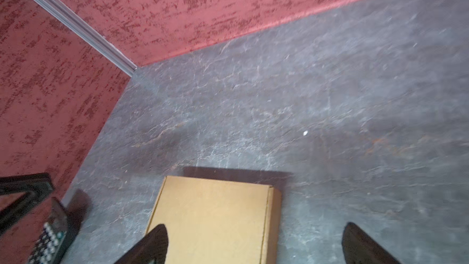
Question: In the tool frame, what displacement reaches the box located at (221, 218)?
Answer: left: 3.9 cm; down: 11.5 cm; forward: 10.3 cm

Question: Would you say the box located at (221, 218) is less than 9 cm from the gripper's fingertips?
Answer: nope

